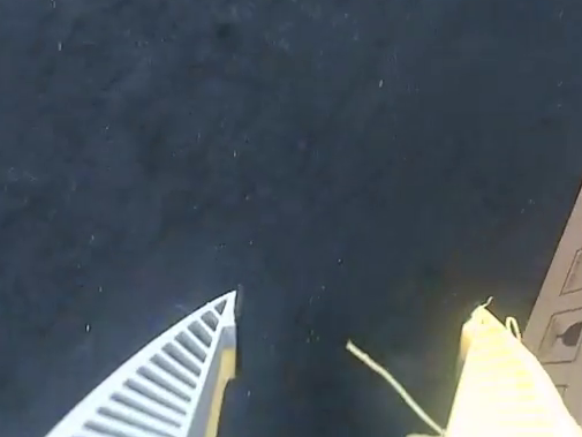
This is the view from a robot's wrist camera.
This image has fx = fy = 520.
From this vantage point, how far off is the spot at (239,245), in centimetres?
20.3
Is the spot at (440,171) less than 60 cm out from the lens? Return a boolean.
True
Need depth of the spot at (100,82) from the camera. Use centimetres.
21.4
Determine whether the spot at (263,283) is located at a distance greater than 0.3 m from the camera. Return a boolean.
False
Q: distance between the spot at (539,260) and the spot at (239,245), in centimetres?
13.1
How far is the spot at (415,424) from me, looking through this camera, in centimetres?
19.5
